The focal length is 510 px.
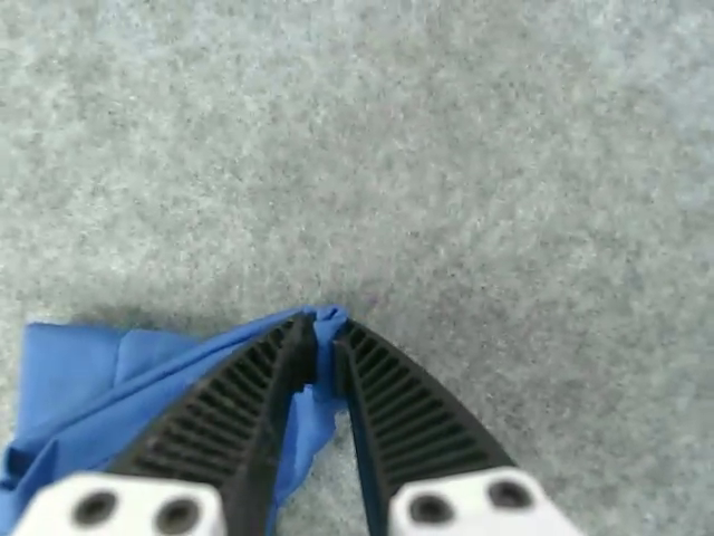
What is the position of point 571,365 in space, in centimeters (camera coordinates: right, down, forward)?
(5.8, 2.7, 13.4)

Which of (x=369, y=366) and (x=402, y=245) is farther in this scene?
(x=402, y=245)

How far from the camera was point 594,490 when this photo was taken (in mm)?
134

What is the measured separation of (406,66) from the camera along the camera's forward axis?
136 mm

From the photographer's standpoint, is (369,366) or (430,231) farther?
(430,231)

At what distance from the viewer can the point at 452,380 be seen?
0.137 metres

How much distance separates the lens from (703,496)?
132mm

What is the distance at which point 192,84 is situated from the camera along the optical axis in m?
0.141

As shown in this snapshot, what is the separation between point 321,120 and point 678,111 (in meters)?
0.093

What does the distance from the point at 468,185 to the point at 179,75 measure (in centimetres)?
8.5

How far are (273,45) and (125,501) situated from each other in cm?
11.5

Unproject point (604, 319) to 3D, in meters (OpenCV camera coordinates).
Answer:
(0.066, 0.015, 0.133)

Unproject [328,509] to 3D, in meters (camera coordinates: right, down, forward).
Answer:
(-0.006, 0.068, 0.140)

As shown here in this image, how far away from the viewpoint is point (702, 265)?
0.131 metres

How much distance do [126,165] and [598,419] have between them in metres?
0.145

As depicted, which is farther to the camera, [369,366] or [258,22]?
[258,22]

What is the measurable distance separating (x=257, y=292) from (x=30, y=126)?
0.265 ft

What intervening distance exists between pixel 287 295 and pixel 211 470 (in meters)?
0.062

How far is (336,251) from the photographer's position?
13.9 centimetres

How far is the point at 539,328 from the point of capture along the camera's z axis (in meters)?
0.135

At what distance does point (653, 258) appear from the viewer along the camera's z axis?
0.132 m
